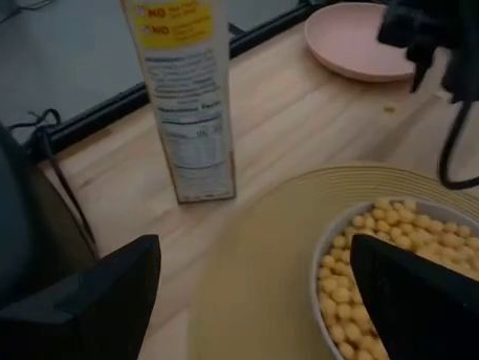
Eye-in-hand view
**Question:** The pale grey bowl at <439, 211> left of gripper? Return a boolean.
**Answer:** False

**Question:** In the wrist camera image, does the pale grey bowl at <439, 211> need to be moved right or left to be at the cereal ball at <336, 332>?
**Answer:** left

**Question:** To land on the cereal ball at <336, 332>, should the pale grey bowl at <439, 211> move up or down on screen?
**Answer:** down

